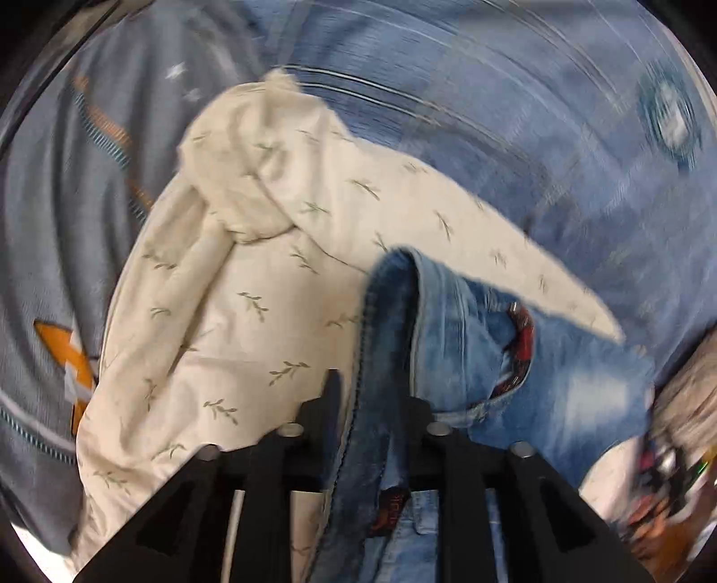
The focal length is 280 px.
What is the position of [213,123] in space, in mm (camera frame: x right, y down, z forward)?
(-125, -154, 173)

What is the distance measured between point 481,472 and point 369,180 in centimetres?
24.2

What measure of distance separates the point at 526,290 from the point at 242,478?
326mm

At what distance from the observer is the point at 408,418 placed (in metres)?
0.084

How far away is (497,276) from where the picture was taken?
10.89 inches

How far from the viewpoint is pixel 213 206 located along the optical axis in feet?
0.621

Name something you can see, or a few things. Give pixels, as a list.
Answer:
- cream leaf-print cloth [251, 278]

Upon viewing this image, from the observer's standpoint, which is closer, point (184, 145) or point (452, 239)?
point (184, 145)

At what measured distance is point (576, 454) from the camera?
6.34 inches

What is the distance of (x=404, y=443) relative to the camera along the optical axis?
75 mm

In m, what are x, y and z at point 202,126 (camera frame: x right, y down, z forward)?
(-0.134, -0.150, 0.170)

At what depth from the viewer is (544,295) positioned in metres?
0.291

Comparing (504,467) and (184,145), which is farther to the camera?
(184,145)

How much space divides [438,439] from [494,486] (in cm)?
2.4

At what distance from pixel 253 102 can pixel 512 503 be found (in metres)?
0.298

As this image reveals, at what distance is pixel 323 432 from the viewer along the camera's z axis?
0.076 metres

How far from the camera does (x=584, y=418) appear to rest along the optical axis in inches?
6.43

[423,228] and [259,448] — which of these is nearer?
[259,448]
